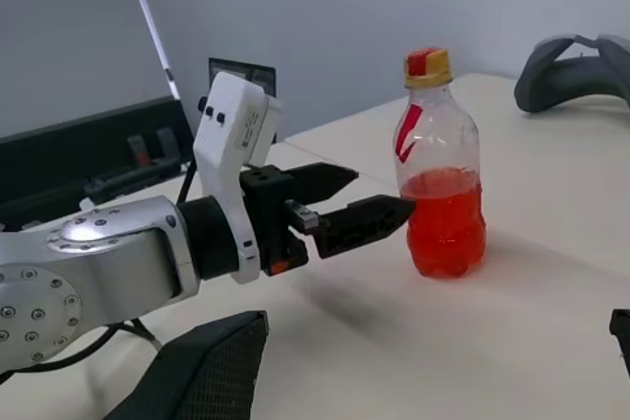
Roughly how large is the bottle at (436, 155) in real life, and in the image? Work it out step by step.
Physical size ≈ 16.1 cm
Endpoints: (429, 48), (446, 277)
Apparent size = √((446 − 429)² + (277 − 48)²) = 230 px
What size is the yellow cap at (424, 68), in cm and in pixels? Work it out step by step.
Physical size ≈ 2.9 cm
Endpoints: (404, 70), (448, 66)
Apparent size = √((448 − 404)² + (70 − 66)²) = 44 px
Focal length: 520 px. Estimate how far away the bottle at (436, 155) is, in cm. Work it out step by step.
Depth = focal length × physical size ÷ apparent size = 520 × 16.1 ÷ 230 = 36.4 cm
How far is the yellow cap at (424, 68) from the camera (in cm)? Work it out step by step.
Depth = focal length × physical size ÷ apparent size = 520 × 2.9 ÷ 44 = 34.3 cm
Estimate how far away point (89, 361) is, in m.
0.379
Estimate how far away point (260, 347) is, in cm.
10.0
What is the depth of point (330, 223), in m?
0.308
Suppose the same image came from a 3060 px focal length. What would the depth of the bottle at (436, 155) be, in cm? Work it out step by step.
Depth = focal length × physical size ÷ apparent size = 3060 × 16.1 ÷ 230 = 214.2 cm
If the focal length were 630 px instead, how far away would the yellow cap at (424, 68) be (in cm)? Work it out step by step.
Depth = focal length × physical size ÷ apparent size = 630 × 2.9 ÷ 44 = 41.5 cm
